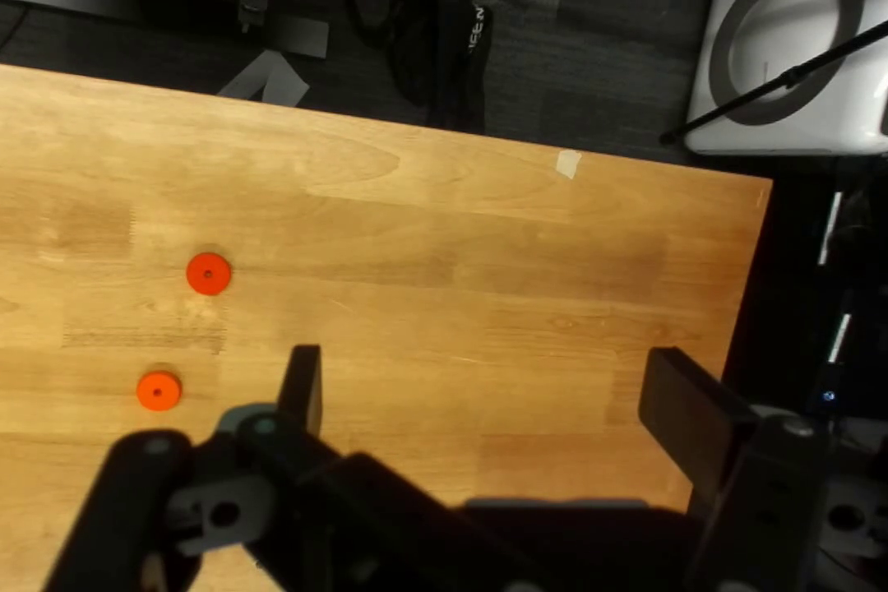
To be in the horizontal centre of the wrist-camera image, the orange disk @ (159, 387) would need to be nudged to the right.
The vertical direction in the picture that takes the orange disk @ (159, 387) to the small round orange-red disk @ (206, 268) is up.
